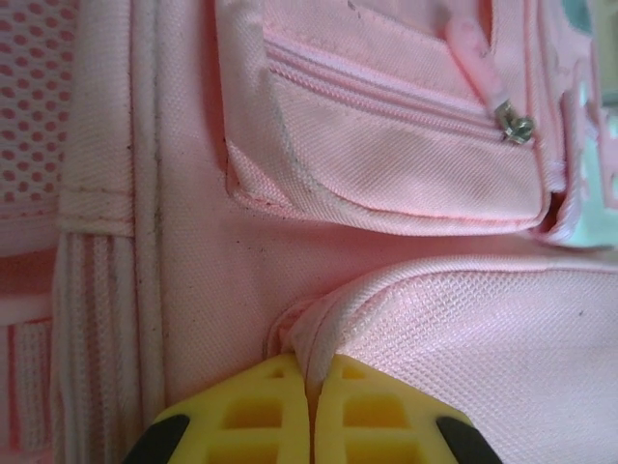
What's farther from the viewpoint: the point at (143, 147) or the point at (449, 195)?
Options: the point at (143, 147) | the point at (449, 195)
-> the point at (449, 195)
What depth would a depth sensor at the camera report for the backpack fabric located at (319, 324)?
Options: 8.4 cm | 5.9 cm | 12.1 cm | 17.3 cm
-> 8.4 cm
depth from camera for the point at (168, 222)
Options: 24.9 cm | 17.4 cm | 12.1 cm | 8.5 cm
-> 8.5 cm
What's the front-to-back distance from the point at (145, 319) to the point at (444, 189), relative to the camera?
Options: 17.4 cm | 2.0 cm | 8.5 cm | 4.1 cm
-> 4.1 cm
